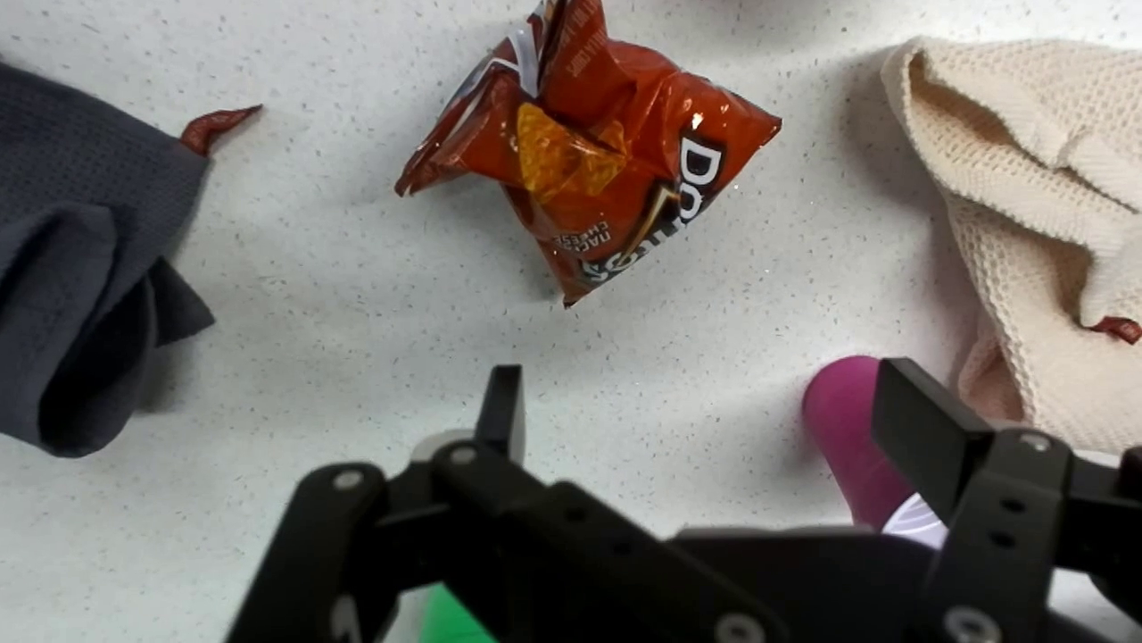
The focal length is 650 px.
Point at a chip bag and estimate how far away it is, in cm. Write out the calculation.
Location: (612, 139)
Edge pixels: (468, 76), (689, 223)
Span in pixels = sqrt((689 - 468)**2 + (223 - 76)**2) = 265 px
Physical span ~ 10.2 cm
Depth = focal length * physical span / span in pixels = 650 * 10.2 / 265 = 25.0 cm
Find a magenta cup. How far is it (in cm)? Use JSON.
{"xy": [842, 387], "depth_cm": 35.7}
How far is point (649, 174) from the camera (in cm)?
24.3
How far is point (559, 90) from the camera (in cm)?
23.5
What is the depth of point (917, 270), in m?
0.355
